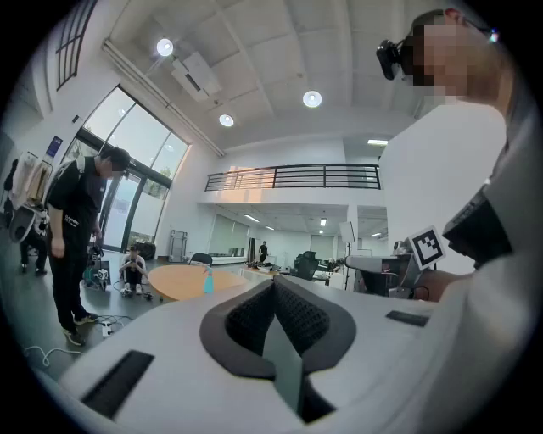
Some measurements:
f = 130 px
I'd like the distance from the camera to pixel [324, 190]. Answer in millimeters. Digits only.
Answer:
3100
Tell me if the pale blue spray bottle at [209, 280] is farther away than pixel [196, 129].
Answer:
No
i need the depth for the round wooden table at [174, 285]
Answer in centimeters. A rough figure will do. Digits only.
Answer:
75
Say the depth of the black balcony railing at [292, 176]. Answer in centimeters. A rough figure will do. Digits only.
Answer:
368
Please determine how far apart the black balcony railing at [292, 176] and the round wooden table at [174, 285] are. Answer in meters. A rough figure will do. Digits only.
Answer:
3.62
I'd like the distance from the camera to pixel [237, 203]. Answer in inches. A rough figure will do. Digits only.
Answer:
155
